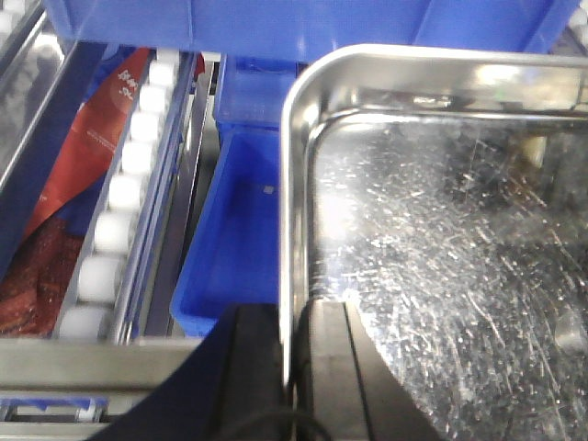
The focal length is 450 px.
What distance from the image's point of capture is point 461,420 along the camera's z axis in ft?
0.466

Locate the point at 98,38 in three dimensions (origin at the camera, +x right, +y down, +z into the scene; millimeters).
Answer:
(-158, -139, 395)

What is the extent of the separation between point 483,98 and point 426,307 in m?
0.101

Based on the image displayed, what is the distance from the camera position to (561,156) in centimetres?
20.4

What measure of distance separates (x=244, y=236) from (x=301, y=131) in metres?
0.701

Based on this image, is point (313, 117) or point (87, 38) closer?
point (313, 117)

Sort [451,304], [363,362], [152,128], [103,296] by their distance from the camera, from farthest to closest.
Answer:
[152,128] → [103,296] → [451,304] → [363,362]

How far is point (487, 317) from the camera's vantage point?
0.517 ft

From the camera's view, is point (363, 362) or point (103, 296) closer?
point (363, 362)

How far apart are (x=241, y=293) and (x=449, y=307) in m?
0.684

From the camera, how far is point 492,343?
154mm

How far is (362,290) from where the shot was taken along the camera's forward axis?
151 mm

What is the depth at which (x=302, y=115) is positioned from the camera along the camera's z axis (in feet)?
0.609

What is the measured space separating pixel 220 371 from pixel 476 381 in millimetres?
101

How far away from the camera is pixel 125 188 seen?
34.9 cm

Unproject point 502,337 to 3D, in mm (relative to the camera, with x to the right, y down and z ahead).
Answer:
(74, 46, 155)

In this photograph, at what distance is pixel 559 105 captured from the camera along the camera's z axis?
8.17 inches

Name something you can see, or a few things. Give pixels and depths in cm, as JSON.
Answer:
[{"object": "silver tray", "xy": [442, 230], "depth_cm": 17.2}]
